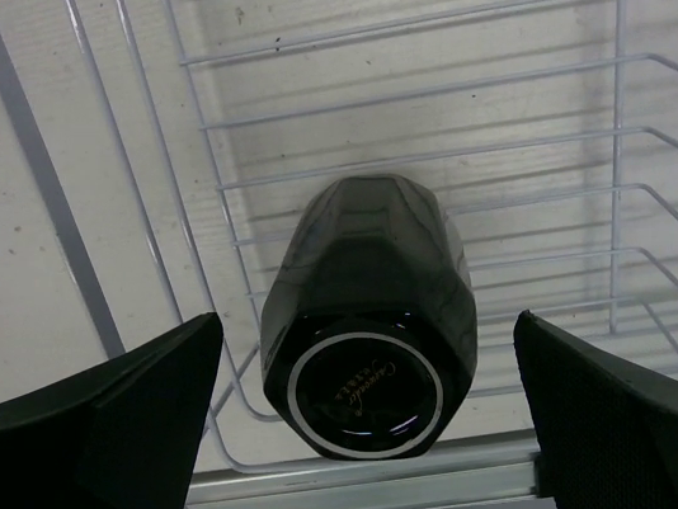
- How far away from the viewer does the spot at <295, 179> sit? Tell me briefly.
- Roughly 26.4 cm.
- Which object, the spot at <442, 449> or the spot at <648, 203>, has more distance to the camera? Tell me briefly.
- The more distant is the spot at <442, 449>.
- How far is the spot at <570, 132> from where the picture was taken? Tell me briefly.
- Roughly 24.4 cm from the viewpoint.
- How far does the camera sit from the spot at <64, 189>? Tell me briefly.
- Depth: 27.5 cm.
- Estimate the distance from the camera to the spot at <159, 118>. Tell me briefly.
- Roughly 25.7 cm.
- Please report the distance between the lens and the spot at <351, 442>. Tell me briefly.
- Close to 15.4 cm.
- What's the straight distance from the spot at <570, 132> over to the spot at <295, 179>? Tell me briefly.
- 14.3 cm or so.
